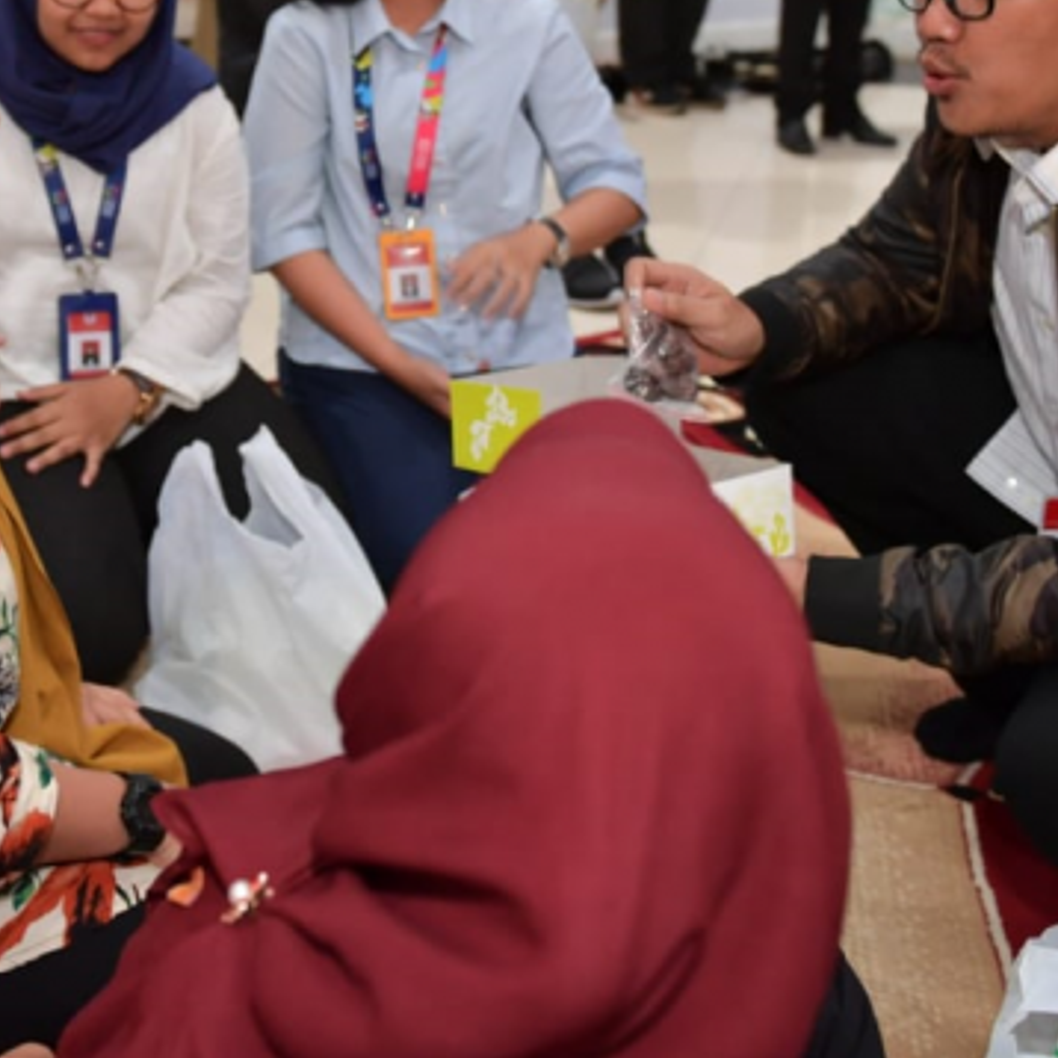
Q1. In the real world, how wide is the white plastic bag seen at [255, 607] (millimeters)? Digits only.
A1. 232

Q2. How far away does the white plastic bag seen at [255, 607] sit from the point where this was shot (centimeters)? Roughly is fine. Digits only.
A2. 143

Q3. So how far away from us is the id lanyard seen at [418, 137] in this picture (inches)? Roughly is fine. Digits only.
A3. 69

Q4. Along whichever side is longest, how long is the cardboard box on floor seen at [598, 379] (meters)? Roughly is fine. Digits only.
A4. 0.28

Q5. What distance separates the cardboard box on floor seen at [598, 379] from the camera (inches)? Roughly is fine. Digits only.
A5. 62

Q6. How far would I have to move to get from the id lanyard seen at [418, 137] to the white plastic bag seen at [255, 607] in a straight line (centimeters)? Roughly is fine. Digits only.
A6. 50

